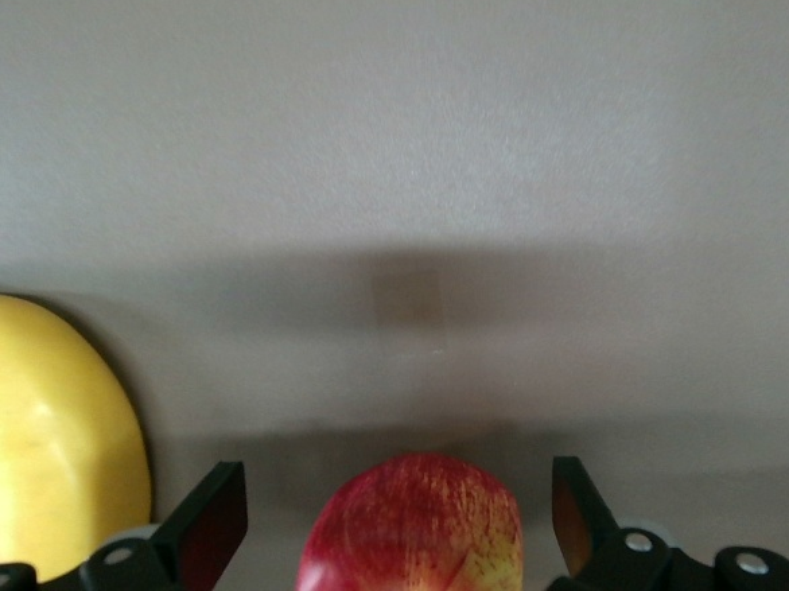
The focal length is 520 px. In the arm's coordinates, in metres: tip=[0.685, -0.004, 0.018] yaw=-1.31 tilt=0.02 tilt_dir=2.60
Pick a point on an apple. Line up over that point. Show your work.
Apple: at (411, 528)
Spot straight below the gripper: (403, 466)
Gap right in the image ≈ 0.004 m
Gap up in the image ≈ -0.009 m
Image right, in the arm's axes = (cos(yaw), sin(yaw)) = (cos(-1.31), sin(-1.31)) = (0.258, -0.966)
Image up, in the arm's axes = (-sin(yaw), cos(yaw)) = (0.966, 0.258)
Move = gap right × image right + gap up × image up = 0.004 × (0.258, -0.966) + (-0.009) × (0.966, 0.258) = (-0.008, -0.006) m
Goal = tip + move = (0.685, -0.004) + (-0.008, -0.006) = (0.677, -0.010) m
Length of the move = √((-0.008)² + (-0.006)²) = 0.010 m
Lined up already (within 0.02 m)? 0.010 < 0.02, so yes
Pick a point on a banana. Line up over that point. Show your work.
Banana: at (61, 462)
Spot straight below the gripper: (403, 466)
Gap right in the image ≈ -0.108 m
Gap up in the image ≈ 0.004 m
Image right, in the arm's axes = (cos(yaw), sin(yaw)) = (cos(-1.31), sin(-1.31)) = (0.258, -0.966)
Image up, in the arm's axes = (-sin(yaw), cos(yaw)) = (0.966, 0.258)
Move = gap right × image right + gap up × image up = -0.108 × (0.258, -0.966) + 0.004 × (0.966, 0.258) = (-0.024, 0.105) m
Goal = tip + move = (0.685, -0.004) + (-0.024, 0.105) = (0.661, 0.101) m
Length of the move = √((-0.024)² + 0.105²) = 0.108 m
Lined up already (within 0.02 m)? 0.108 ≥ 0.02, so no
